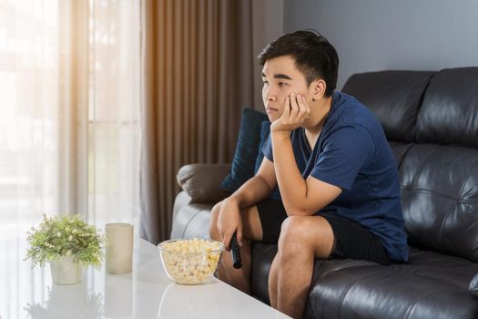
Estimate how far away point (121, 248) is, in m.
1.984
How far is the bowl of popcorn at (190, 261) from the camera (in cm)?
185.2
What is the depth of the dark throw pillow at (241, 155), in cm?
329.1
